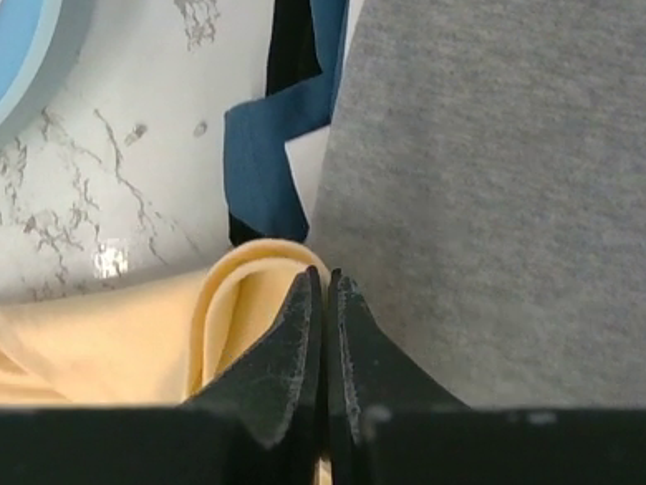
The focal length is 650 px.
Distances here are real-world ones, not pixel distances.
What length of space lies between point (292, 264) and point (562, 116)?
0.078 meters

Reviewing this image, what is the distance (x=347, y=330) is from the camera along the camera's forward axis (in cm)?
11.0

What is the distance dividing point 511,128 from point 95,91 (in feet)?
0.566

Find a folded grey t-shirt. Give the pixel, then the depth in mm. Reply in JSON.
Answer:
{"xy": [603, 100], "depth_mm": 159}

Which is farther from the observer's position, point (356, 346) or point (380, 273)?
point (380, 273)

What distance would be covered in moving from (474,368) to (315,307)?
64 millimetres

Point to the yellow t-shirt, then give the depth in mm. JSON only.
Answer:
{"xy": [224, 300], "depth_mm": 177}

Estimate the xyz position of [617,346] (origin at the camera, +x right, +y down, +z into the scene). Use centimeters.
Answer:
(7.3, 2.6, 16.0)

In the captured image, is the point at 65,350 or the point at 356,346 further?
the point at 65,350

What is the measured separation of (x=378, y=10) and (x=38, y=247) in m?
0.178

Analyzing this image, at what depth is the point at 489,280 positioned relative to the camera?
0.545 ft

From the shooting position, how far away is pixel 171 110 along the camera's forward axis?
25.9 centimetres

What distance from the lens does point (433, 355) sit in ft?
0.568

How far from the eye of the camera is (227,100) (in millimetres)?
258

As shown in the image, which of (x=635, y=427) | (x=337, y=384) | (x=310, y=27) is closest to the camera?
(x=635, y=427)

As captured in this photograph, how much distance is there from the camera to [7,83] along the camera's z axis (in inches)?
8.58

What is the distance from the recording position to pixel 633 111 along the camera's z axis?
0.158 metres

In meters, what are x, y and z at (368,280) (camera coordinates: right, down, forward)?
(0.013, 0.010, 0.179)

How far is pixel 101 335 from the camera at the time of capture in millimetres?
242
